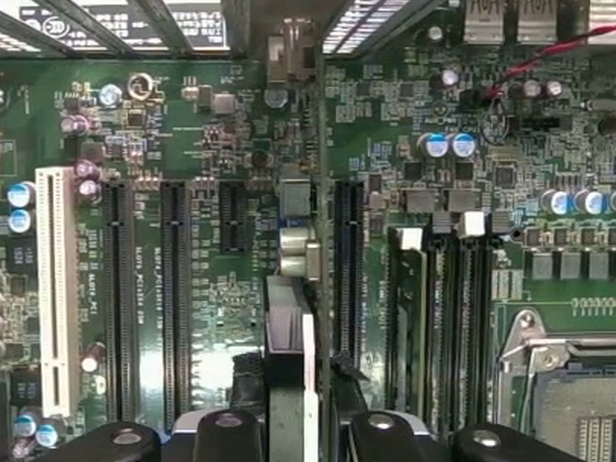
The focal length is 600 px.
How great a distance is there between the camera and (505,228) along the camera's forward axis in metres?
0.208

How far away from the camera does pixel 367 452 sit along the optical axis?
0.098 m

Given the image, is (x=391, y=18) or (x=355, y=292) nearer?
(x=391, y=18)

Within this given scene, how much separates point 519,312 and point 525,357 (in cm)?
1.7

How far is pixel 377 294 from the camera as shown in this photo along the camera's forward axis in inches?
8.76

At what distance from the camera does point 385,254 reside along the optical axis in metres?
0.221

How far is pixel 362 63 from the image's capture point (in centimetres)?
21.1

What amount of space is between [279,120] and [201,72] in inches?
1.27

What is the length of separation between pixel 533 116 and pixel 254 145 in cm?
10.1

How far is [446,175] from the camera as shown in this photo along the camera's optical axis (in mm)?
219

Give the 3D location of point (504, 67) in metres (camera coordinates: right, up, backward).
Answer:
(0.070, 0.058, -0.214)

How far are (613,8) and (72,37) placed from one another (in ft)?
0.551

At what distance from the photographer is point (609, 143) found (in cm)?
22.3

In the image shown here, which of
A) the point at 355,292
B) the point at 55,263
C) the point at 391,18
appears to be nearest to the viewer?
the point at 391,18

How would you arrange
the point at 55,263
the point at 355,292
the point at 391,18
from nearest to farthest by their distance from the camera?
the point at 391,18 < the point at 55,263 < the point at 355,292

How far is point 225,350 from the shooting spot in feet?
0.722

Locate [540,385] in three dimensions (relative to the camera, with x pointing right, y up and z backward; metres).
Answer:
(0.086, -0.057, -0.232)

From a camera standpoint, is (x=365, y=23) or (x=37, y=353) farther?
(x=37, y=353)

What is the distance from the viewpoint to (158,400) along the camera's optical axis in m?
0.220

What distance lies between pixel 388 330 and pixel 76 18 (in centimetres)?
14.9

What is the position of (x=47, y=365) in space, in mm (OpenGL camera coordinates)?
(-90, -46, -203)

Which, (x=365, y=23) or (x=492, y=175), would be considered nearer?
(x=365, y=23)

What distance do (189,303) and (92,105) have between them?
0.079 metres
